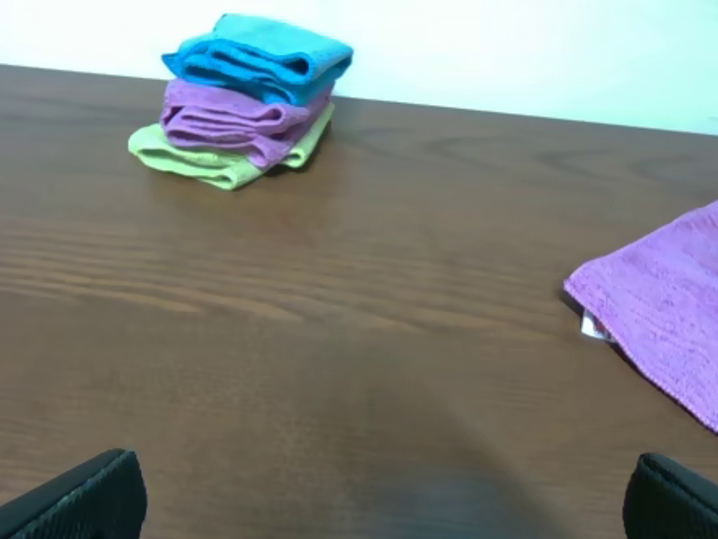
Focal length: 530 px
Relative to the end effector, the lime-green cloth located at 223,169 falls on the left.
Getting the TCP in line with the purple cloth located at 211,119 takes 13.1 centimeters left and 1.4 centimeters up.
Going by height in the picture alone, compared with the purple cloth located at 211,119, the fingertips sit lower.
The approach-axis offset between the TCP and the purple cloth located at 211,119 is 35.6 centimeters.
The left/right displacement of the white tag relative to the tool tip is 13.9 centimeters right.
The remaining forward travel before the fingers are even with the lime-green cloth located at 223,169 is 34.9 centimeters.
